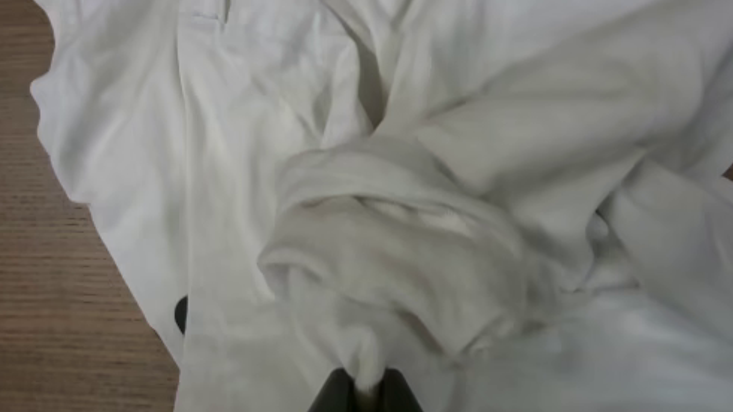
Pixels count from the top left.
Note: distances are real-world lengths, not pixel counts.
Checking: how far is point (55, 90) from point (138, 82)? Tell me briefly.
Just about 1.2in.

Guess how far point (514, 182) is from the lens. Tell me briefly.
I'd say 6.5in.

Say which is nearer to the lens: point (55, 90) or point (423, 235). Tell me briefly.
Point (423, 235) is nearer the lens.

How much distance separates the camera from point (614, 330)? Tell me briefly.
Roughly 6.7in.

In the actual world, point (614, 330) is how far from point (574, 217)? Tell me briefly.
About 1.8in.

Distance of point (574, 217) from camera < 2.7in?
No.

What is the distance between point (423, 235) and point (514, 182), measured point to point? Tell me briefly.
It's about 1.5in.

